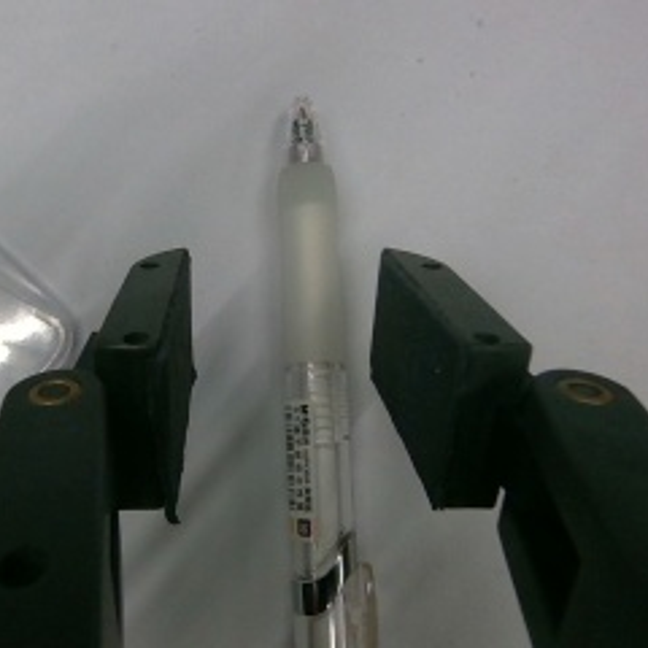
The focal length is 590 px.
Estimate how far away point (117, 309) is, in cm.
8.4
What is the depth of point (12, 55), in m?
0.132
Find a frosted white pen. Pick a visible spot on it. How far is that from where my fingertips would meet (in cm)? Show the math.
Where the fingertips would meet: at (295, 335), depth ~ 11.2 cm
Frosted white pen: at (333, 581), depth ~ 10.3 cm
Ahead = object depth - fingertip depth = 10.3 - 11.2 = -0.9 cm
Right of the fingertips ~ 0.6 cm
Down from the fingertips ~ 4.3 cm
Total distance = sqrt(ahead**2 + right**2 + down**2) = sqrt((-0.9)**2 + 0.6**2 + 4.3**2) = 4.4 cm
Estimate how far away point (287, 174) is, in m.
0.120
